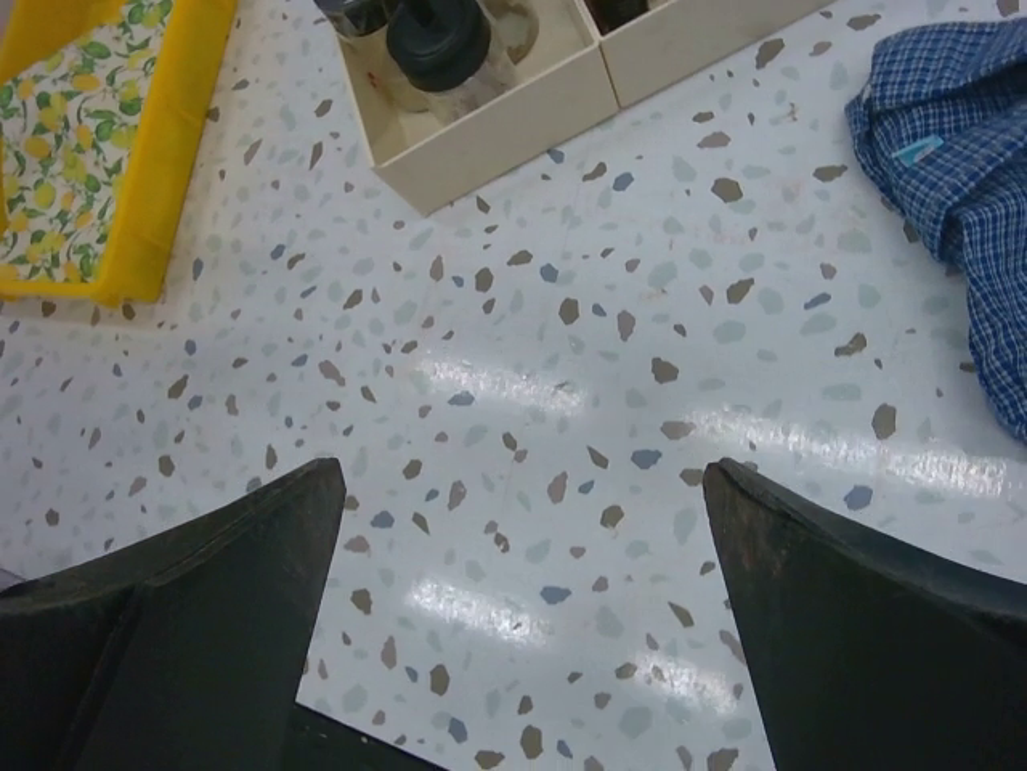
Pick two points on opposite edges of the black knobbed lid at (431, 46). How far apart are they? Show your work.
True size ~ 6.2 cm
Opposite edges: (389, 46), (488, 46)
Size in pixels = 488 - 389 = 99 px
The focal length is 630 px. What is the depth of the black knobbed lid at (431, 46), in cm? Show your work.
Distance = focal length * true size / size in pixels = 630 * 6.2 / 99 = 39.5 cm
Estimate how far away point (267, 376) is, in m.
0.511
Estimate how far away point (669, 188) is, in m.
0.428
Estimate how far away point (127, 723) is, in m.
0.071
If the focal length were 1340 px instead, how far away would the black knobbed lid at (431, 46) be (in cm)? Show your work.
Distance = focal length * true size / size in pixels = 1340 * 6.2 / 99 = 83.9 cm
